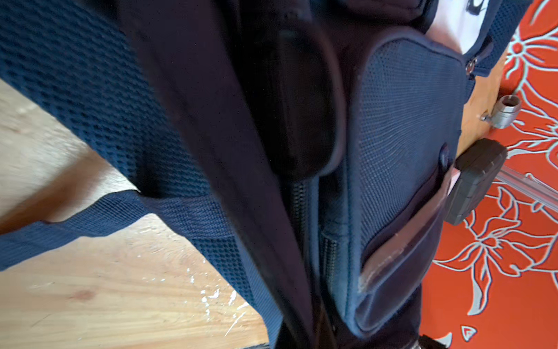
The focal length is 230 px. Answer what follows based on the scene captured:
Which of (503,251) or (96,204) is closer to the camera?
(96,204)

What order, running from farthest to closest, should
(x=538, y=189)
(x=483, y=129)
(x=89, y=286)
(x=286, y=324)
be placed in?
(x=538, y=189), (x=483, y=129), (x=89, y=286), (x=286, y=324)

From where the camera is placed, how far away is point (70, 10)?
8.2 cm

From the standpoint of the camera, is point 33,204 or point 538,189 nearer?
point 33,204

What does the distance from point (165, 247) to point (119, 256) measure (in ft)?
0.109

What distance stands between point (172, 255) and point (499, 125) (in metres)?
0.692

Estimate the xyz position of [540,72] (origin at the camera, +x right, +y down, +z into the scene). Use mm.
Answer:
(512, -186, 403)

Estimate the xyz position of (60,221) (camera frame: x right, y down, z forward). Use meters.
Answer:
(-0.138, 0.028, 0.165)

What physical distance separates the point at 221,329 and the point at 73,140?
0.321m

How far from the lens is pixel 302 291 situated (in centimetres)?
7.2

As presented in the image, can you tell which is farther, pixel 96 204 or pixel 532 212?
pixel 532 212

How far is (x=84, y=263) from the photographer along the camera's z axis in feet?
0.646

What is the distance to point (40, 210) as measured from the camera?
16.4 cm

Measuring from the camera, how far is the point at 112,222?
0.586 ft

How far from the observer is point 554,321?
1.771 ft

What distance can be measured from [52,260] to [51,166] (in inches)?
2.88

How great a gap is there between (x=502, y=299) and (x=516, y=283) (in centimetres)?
6.0

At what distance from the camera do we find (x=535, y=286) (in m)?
0.581

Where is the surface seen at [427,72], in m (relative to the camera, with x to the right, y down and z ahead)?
(0.087, -0.055, 0.127)

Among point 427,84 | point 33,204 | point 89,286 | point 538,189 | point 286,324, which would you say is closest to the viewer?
point 286,324

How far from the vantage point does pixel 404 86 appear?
106 mm

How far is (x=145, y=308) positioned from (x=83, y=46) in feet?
0.830

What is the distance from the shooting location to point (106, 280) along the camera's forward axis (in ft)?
0.707
